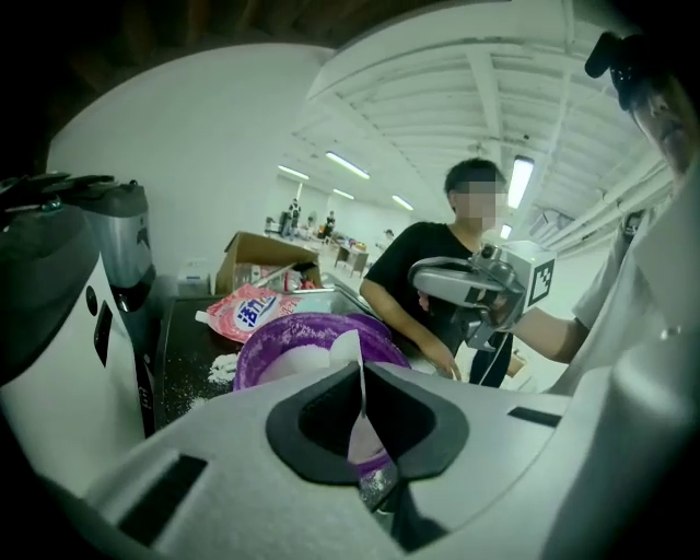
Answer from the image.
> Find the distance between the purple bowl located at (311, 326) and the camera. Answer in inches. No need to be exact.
8 inches.
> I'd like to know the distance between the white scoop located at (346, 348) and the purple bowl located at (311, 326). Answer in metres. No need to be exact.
0.09 metres or so.
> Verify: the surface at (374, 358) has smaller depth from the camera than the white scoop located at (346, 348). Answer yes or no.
no
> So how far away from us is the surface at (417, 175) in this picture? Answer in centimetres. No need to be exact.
Approximately 305 centimetres.
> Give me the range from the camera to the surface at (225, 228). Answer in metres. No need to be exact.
The surface at (225, 228) sits about 0.99 metres away.
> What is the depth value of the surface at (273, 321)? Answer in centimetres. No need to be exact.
Roughly 17 centimetres from the viewpoint.
